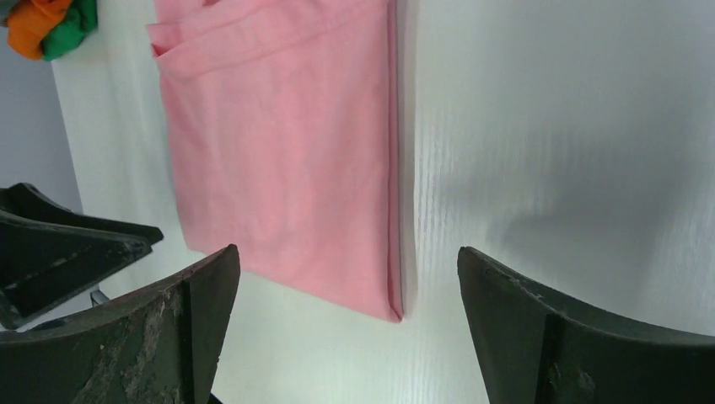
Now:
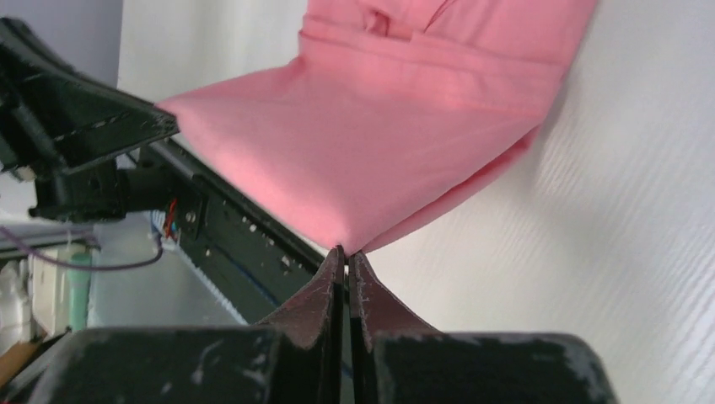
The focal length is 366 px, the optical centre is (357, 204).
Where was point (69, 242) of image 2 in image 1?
out of view
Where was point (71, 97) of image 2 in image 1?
moved
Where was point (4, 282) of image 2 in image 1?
out of view
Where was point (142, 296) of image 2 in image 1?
out of view
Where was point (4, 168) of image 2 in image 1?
moved
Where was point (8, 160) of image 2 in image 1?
moved
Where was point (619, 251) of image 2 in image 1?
out of view
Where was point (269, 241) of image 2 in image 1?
out of view
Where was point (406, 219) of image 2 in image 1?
moved
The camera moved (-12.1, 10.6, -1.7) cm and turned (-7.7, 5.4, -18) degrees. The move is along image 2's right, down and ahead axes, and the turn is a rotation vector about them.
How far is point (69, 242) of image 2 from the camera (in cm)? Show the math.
In image 1: out of view, so can't triangulate
Estimated depth ~ 73.3 cm
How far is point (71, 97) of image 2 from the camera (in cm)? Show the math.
In image 1: it moved, so can't triangulate
Estimated depth ~ 24.2 cm
